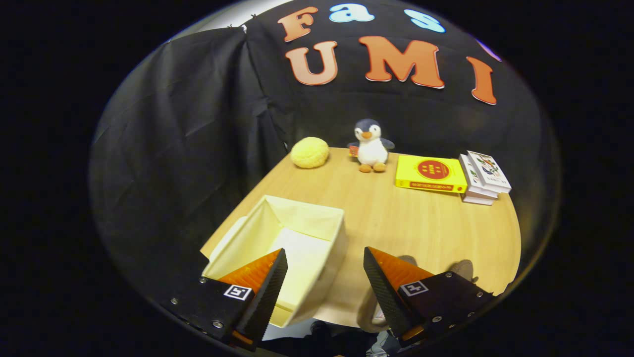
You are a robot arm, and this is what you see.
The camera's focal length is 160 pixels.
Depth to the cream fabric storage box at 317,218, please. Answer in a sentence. I'd estimate 31.8 centimeters.
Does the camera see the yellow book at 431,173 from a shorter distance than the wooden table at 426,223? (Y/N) N
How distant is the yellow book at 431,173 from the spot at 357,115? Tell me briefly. Looks like 50.7 centimeters.
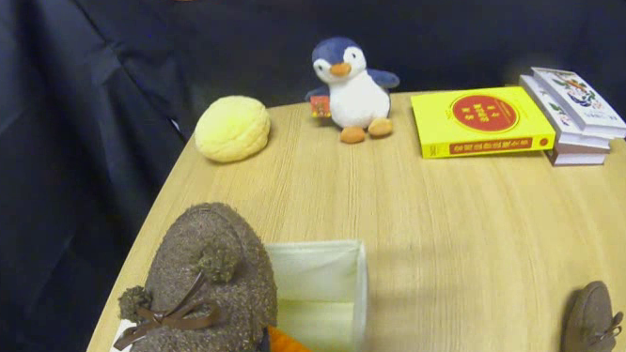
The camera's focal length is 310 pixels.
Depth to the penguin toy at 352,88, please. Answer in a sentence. I'd estimate 56.6 centimeters.
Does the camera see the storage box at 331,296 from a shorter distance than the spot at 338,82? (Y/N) Y
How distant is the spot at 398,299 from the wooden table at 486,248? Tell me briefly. Looks like 15.5 centimeters.
